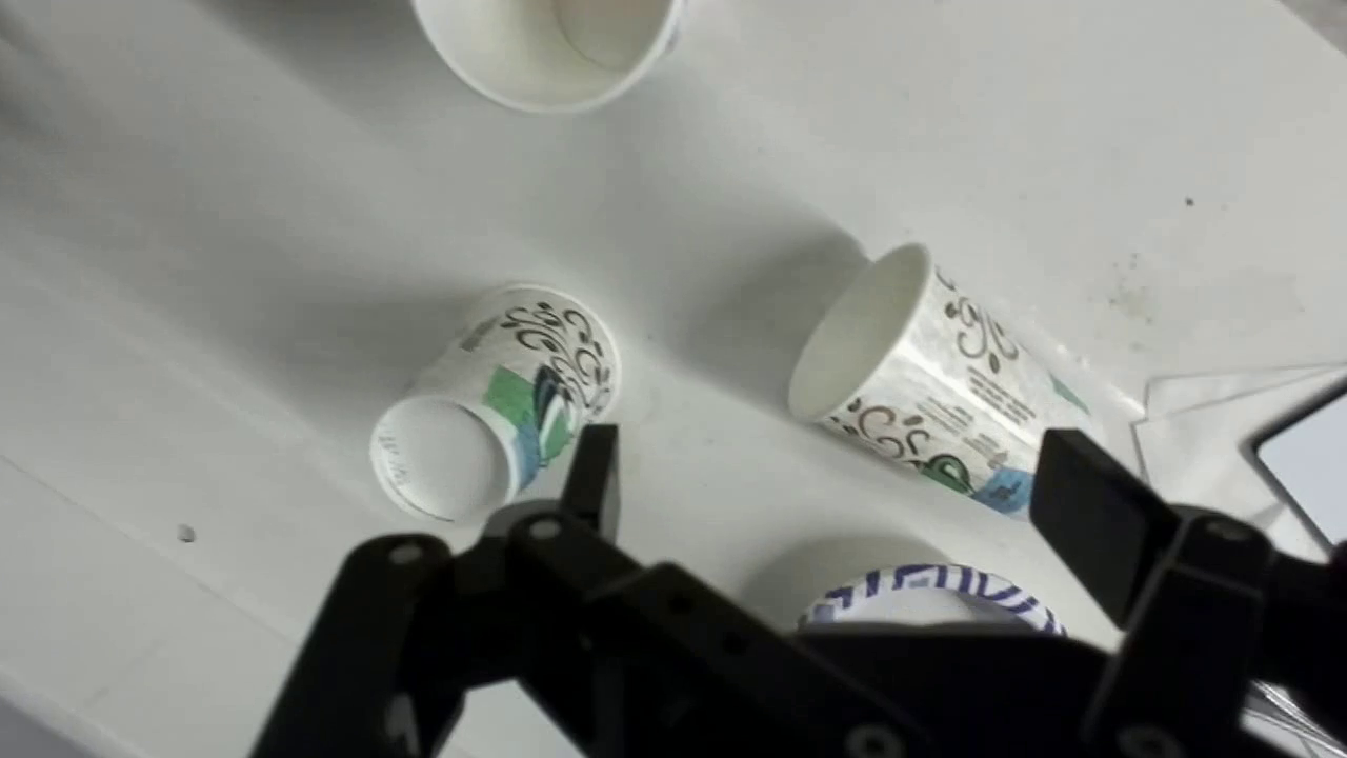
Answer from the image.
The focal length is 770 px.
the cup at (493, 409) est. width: 0.062 meters
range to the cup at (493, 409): 0.295 meters
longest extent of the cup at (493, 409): 0.126 meters
